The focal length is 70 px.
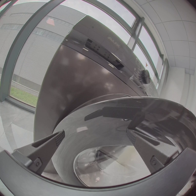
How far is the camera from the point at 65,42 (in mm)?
107

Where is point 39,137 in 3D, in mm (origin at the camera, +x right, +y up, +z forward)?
(-182, -127, 143)

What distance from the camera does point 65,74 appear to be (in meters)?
0.13

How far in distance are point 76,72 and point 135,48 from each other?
1.54 meters

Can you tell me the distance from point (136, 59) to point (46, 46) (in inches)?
38.64

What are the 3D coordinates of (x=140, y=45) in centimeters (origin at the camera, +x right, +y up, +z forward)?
(94.1, 114.2, 105.1)

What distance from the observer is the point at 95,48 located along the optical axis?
0.14m

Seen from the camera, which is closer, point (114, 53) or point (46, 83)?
point (46, 83)

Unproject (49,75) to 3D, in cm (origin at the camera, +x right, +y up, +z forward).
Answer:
(-10.5, 5.0, 11.7)

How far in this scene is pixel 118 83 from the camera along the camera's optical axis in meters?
0.19

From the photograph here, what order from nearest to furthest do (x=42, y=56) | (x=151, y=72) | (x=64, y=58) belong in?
(x=64, y=58), (x=42, y=56), (x=151, y=72)

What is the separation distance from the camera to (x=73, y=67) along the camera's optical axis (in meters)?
0.13

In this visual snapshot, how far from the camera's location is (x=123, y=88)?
205mm

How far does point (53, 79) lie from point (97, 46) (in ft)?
0.42

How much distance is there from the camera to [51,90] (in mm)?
130

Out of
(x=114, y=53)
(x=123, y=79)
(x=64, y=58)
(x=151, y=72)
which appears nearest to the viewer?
(x=64, y=58)

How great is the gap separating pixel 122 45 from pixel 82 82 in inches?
6.43

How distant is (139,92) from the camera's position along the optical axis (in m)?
0.24

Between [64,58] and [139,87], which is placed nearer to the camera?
[64,58]

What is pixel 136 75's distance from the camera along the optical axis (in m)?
0.20

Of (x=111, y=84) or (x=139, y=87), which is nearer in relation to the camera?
(x=111, y=84)

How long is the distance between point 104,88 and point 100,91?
0.042ft

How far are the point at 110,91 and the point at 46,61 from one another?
900mm
